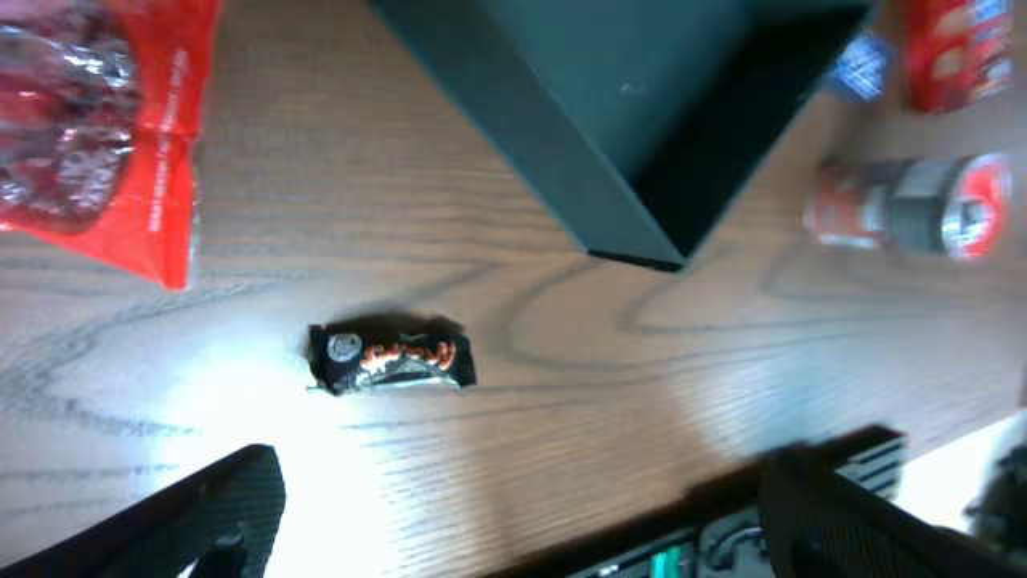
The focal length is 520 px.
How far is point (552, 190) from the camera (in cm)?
27.9
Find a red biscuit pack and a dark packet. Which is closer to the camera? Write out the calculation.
Red biscuit pack: at (960, 29), depth ≈ 40.2 cm
Dark packet: at (365, 358), depth ≈ 24.3 cm
Compare the depths: 24.3 < 40.2
Closer: dark packet
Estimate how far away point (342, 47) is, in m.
0.235
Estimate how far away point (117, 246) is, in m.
0.180
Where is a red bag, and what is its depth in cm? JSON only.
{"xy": [105, 58], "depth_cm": 16.7}
